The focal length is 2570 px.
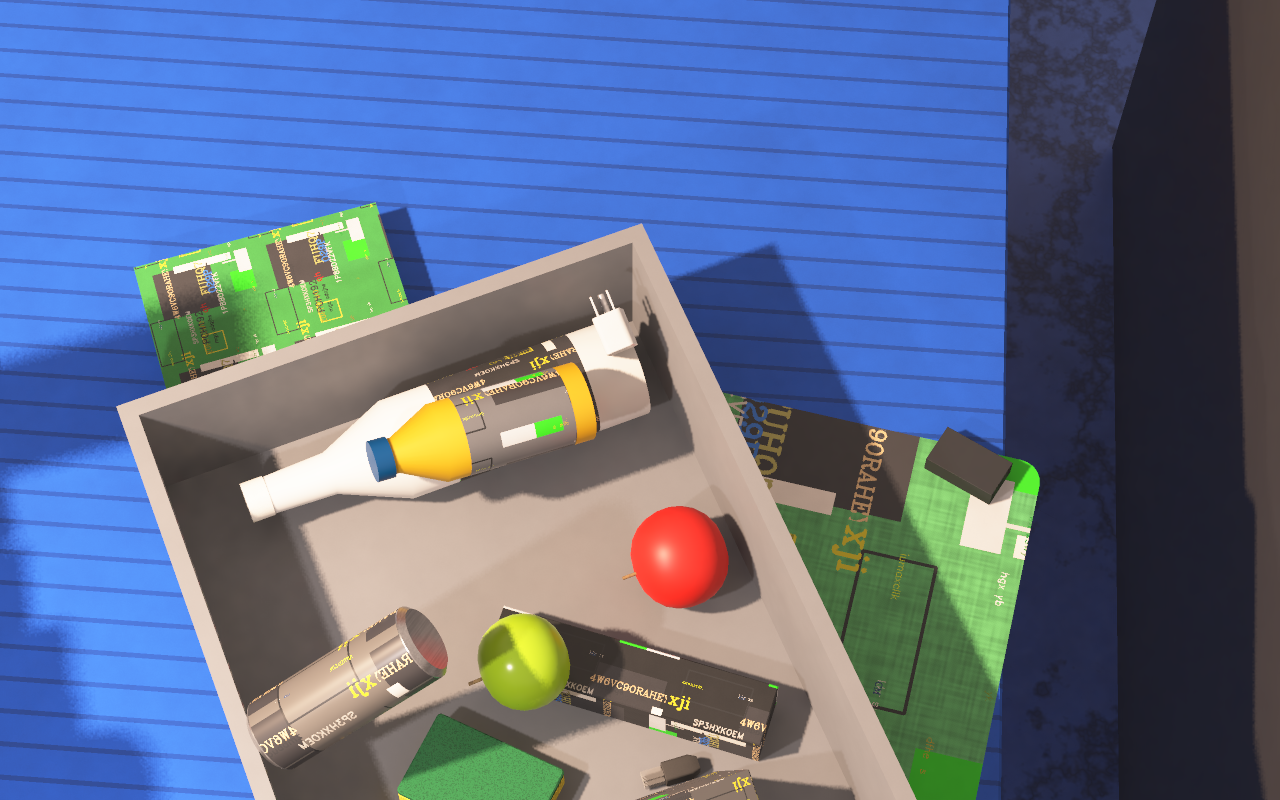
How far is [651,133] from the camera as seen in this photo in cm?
205.9

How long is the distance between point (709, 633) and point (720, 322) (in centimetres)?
25.9

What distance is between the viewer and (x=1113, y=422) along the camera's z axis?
2.96 metres

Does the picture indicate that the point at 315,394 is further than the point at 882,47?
No

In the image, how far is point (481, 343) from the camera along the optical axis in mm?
1913

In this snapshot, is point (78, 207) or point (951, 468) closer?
point (951, 468)

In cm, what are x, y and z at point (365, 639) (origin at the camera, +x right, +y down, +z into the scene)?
(-17.8, 15.6, 167.0)

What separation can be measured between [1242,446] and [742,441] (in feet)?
2.03

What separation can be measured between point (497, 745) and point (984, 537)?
394 millimetres

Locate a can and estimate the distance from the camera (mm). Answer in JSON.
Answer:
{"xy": [347, 688], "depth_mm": 1667}

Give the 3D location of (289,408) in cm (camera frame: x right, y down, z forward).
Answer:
(-25.7, 0.6, 188.3)

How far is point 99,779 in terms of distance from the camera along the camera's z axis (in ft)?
5.93

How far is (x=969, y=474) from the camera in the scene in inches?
74.83

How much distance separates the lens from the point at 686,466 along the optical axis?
1919 mm

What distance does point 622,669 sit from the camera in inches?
71.19

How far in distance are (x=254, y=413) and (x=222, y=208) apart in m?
0.23

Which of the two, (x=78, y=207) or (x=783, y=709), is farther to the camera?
(x=78, y=207)

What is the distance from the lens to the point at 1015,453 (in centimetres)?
293.8

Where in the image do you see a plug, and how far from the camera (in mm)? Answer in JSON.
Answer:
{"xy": [671, 772], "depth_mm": 1793}
